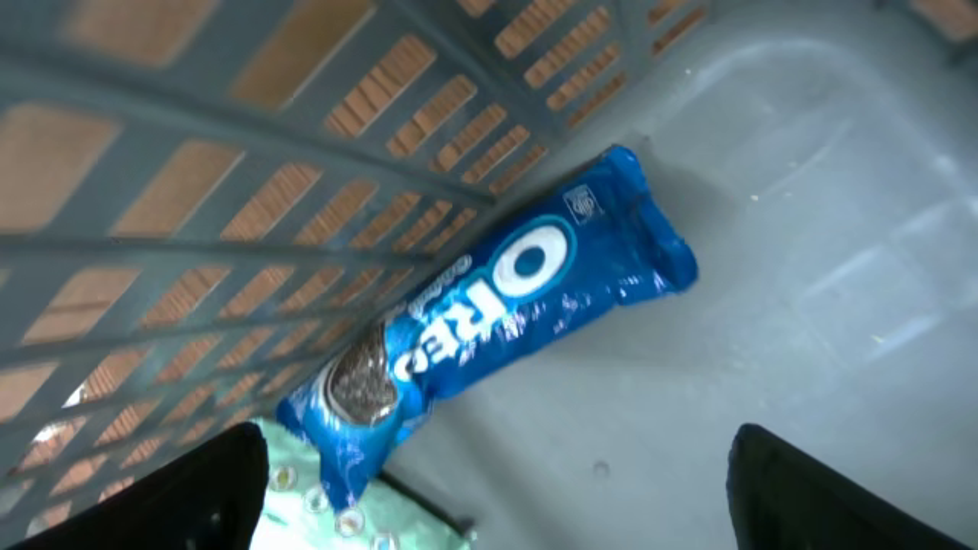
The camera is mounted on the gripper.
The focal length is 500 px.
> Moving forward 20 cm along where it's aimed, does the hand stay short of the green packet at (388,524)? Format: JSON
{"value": false}
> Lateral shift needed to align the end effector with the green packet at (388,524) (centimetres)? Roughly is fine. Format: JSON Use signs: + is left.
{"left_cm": 5}
